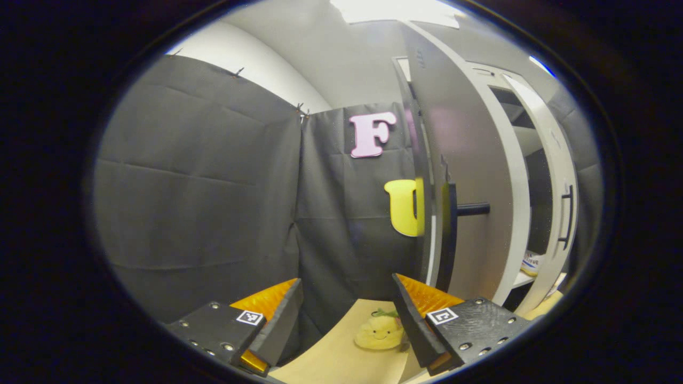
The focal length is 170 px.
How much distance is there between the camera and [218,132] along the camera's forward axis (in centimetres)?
58.6

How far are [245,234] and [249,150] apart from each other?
0.476m

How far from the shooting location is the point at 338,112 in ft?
3.675

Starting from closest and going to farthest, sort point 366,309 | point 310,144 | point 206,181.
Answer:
point 206,181 → point 366,309 → point 310,144

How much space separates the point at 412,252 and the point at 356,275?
0.358m

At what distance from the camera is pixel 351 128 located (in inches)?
41.37

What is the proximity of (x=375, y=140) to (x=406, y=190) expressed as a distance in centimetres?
41.3

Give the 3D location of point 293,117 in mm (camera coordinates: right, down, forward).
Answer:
(-355, -648, 1101)

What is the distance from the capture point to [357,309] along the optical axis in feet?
2.630

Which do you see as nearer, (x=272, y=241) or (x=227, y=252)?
(x=227, y=252)

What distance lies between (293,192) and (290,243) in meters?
0.349

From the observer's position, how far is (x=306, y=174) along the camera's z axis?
1068 millimetres

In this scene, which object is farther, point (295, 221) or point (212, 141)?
point (295, 221)

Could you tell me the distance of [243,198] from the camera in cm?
70.9

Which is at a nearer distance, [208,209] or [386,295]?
[208,209]

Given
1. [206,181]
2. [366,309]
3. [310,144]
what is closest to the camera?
[206,181]

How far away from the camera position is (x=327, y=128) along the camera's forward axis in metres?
1.113

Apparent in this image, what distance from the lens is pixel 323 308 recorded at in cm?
95.9

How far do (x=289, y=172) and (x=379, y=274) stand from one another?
88.0 cm

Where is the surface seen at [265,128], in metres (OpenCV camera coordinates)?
(-0.444, -0.444, 0.865)

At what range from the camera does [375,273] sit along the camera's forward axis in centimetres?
87.1

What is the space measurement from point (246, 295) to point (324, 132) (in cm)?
122.2

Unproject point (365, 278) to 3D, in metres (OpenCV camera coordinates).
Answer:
(0.142, 0.552, 0.888)
